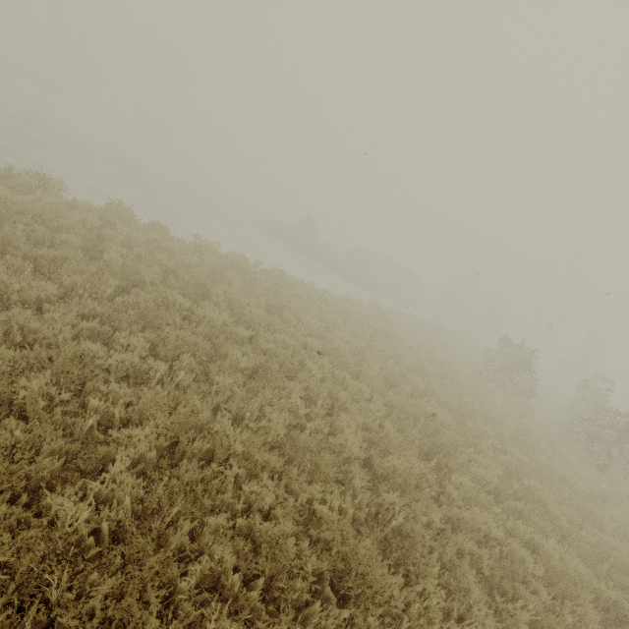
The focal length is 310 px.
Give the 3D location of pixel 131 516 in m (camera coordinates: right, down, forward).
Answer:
(-1.97, 2.17, 3.37)

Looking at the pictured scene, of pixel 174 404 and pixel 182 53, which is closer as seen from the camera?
pixel 174 404

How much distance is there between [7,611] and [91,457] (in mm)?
1497

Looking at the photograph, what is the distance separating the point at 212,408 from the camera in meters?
5.12

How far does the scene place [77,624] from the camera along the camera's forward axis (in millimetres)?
2316

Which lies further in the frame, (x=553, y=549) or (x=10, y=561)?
(x=553, y=549)

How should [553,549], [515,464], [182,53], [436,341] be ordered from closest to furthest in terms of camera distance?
[553,549] < [515,464] < [436,341] < [182,53]

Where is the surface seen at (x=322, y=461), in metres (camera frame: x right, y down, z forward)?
(0.13, 2.30, 4.91)

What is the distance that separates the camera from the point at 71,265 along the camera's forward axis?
19.6ft

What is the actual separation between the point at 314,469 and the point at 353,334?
760 centimetres

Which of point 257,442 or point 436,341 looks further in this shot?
point 436,341

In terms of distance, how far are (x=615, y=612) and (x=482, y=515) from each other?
2.47 m

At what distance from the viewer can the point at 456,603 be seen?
432 centimetres

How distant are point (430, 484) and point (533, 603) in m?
1.94

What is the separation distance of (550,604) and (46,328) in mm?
8926

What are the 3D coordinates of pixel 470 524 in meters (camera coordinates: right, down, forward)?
(2.63, 3.54, 5.31)

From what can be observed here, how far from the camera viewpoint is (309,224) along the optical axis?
31.1m

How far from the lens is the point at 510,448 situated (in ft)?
30.4

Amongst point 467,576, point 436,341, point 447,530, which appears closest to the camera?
point 467,576

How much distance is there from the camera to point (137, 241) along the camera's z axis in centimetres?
957

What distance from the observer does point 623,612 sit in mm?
5160
